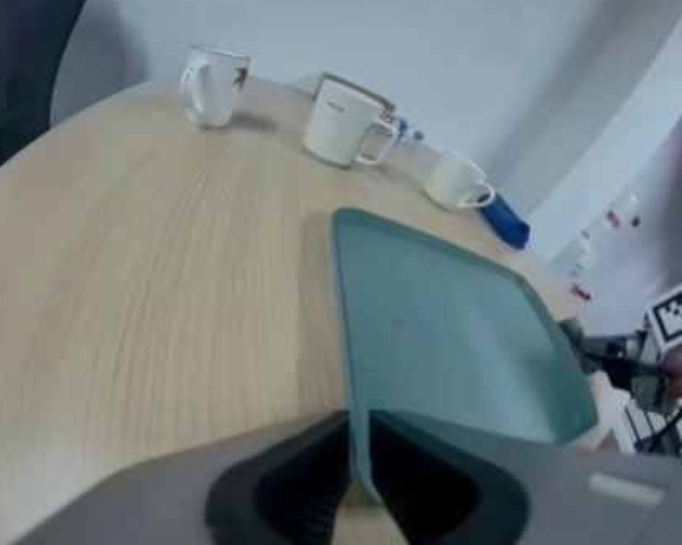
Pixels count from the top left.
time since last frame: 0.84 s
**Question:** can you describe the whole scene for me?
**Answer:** a light wood table with a rounded edge stands near a pale wall, with three white mugs and a blue object toward the back. in front, a dark gripper has hold of a blue-green tray, and another gripper-like device with a black and white square marker is at the right. part of a dark chair shows at the upper left.

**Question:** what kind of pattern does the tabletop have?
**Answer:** it has a light wood grain pattern with fine streaks.

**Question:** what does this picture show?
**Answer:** a gripper holding the edge of a teal tray at a light wooden table with three white mugs on it.

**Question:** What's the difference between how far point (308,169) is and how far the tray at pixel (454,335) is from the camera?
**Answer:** About 5.0 inches.

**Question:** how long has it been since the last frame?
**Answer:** it's been 0.84 s since the last frame.

